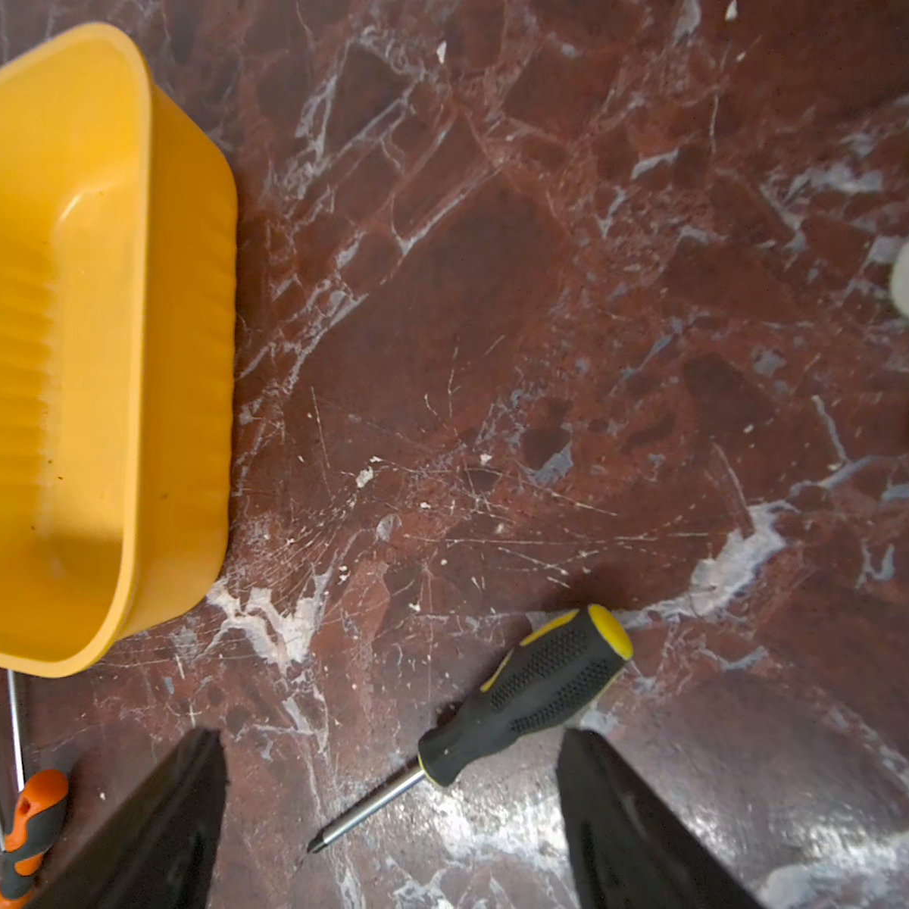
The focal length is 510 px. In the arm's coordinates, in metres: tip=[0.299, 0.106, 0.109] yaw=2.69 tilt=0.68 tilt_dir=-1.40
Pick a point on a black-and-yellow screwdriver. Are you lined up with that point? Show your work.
Black-and-yellow screwdriver: at (529, 695)
Going straight down, the gripper lands at: (512, 625)
Gap right in the picture ≈ 0.011 m
Gap up in the picture ≈ -0.015 m
Picture right, in the arm's axes = (cos(yaw), sin(yaw)) = (cos(2.69), sin(2.69)) = (-0.900, 0.436)
Picture up, in the arm's axes = (-sin(yaw), cos(yaw)) = (-0.436, -0.900)
Move = gap right × picture right + gap up × picture up = 0.011 × (-0.900, 0.436) + (-0.015) × (-0.436, -0.900) = (-0.003, 0.018) m
New position = tip + move = (0.299, 0.106) + (-0.003, 0.018) = (0.296, 0.124) m
Length of the move = √((-0.003)² + 0.018²) = 0.018 m
Lined up (within 0.02 m)? 0.018 < 0.02, so yes
